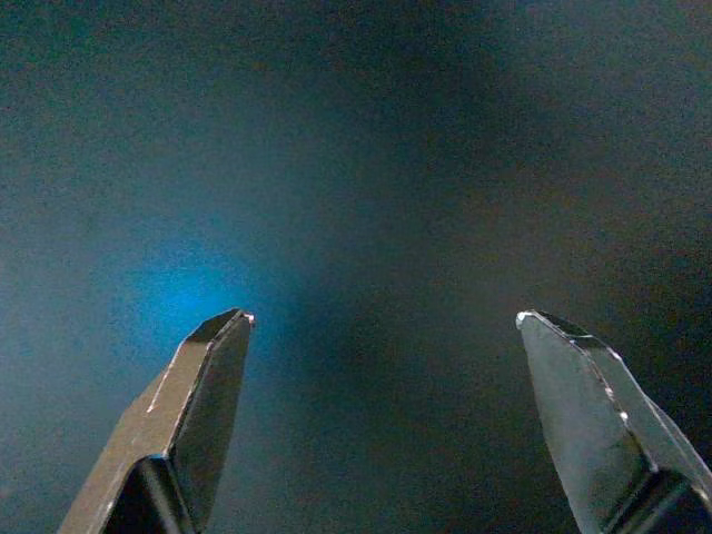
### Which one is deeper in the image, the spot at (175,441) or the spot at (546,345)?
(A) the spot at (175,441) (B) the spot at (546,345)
B

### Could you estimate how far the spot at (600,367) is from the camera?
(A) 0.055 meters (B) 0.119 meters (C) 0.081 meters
C

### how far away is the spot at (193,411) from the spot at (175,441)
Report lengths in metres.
0.006 meters.

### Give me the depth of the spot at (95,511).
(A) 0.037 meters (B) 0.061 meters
B

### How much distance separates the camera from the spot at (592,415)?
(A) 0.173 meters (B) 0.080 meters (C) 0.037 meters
B

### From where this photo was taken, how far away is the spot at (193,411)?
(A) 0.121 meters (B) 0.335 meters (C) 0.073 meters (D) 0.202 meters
C

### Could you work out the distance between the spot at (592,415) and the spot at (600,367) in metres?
0.008 meters.

